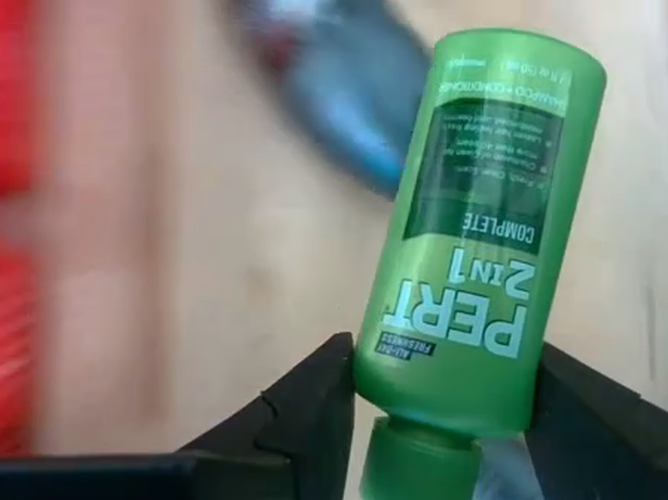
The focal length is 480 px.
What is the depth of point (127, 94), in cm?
17.6
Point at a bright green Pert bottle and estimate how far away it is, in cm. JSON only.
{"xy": [488, 223], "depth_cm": 8.7}
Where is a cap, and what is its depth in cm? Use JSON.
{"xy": [421, 476], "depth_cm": 8.5}
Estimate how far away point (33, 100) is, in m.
0.176
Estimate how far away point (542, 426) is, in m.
0.089
